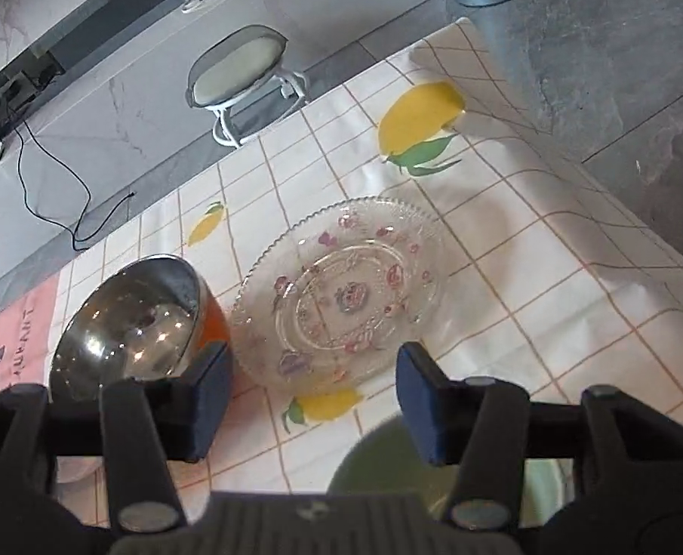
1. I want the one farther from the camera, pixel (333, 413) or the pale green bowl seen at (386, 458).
pixel (333, 413)
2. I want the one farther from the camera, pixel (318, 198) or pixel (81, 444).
pixel (318, 198)
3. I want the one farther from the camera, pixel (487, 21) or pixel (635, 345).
pixel (487, 21)
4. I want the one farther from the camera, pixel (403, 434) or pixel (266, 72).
pixel (266, 72)
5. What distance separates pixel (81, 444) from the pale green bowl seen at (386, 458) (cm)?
16.1 cm
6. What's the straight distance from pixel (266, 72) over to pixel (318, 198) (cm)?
85.8 cm
